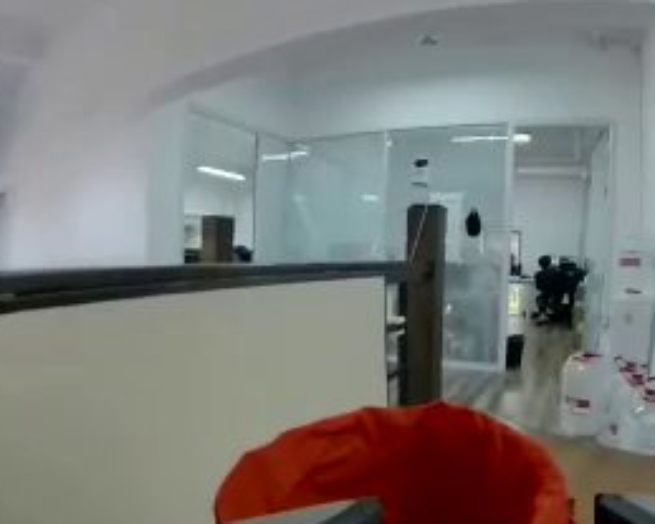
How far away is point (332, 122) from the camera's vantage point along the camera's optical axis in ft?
13.630

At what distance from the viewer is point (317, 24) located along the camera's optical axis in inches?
76.06

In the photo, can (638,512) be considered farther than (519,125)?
No

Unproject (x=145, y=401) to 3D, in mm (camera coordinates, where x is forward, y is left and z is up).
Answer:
(517, 253, -175)

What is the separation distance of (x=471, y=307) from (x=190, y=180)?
288.5 cm

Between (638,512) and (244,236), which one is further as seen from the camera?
(244,236)

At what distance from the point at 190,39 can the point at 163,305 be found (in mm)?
2573

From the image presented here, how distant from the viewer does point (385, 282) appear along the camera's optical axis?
3.710 feet

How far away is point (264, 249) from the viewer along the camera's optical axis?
14.415 ft

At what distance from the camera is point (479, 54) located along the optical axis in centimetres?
322.7

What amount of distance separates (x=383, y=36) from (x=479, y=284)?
2.337 m

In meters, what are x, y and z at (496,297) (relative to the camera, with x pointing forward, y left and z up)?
(3.277, -1.530, -0.312)

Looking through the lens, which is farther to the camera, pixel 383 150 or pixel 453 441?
pixel 383 150

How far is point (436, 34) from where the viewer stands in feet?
5.718

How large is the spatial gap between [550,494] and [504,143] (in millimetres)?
3657

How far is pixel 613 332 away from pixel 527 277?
5.574 feet

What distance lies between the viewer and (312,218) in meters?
4.380

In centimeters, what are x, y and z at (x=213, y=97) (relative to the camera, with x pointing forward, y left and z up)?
(370.1, 111.1, 150.5)

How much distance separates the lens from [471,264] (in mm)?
3420

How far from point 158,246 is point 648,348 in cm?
380.3

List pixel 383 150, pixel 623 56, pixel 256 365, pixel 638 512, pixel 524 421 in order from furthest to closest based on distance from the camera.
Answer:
pixel 383 150, pixel 623 56, pixel 524 421, pixel 256 365, pixel 638 512

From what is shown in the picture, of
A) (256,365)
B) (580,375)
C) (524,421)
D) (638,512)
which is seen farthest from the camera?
(524,421)

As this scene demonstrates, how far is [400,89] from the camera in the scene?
12.114 feet
